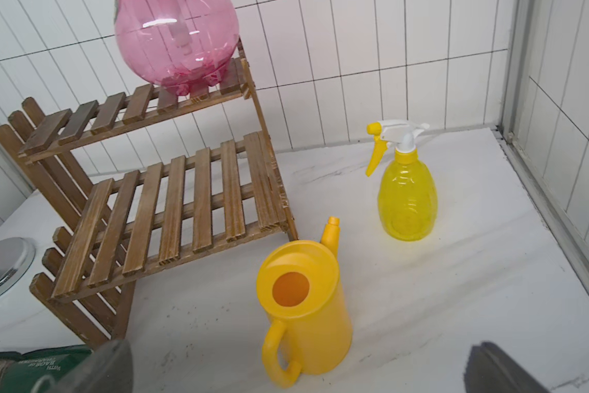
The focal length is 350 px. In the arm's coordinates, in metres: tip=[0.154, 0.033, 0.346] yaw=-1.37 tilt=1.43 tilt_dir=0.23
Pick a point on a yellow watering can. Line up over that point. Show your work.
Yellow watering can: pixel (298, 285)
Going straight down, the gripper lands: below the image
Offset right in the image: about -0.052 m
Offset up in the image: about 0.199 m
Image right, in the arm's axes = (cos(yaw), sin(yaw)) = (cos(-1.37), sin(-1.37)) = (0.199, -0.980)
Image up, in the arm's axes = (-sin(yaw), cos(yaw)) = (0.980, 0.199)
Move = offset right * image right + offset up * image up = -0.052 * (0.199, -0.980) + 0.199 * (0.980, 0.199) = (0.185, 0.091) m
Target = tip + move = (0.154, 0.033) + (0.185, 0.091) = (0.339, 0.124) m
Distance to move = sqrt(0.185^2 + 0.091^2) = 0.206 m
Lined up before moving (within 0.02 m)? 0.206 >= 0.02, so no
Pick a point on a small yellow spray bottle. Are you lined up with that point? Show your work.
Small yellow spray bottle: pixel (408, 197)
Going straight down, the gripper lands: below the image
Offset right in the image: about 0.101 m
Offset up in the image: about 0.329 m
Image right, in the arm's axes = (cos(yaw), sin(yaw)) = (cos(-1.37), sin(-1.37)) = (0.199, -0.980)
Image up, in the arm's axes = (-sin(yaw), cos(yaw)) = (0.980, 0.199)
Move = offset right * image right + offset up * image up = 0.101 * (0.199, -0.980) + 0.329 * (0.980, 0.199) = (0.343, -0.034) m
Target = tip + move = (0.154, 0.033) + (0.343, -0.034) = (0.497, -0.001) m
Distance to move = sqrt(0.343^2 + (-0.034)^2) = 0.345 m
Lined up (within 0.02 m)? 0.345 >= 0.02, so no
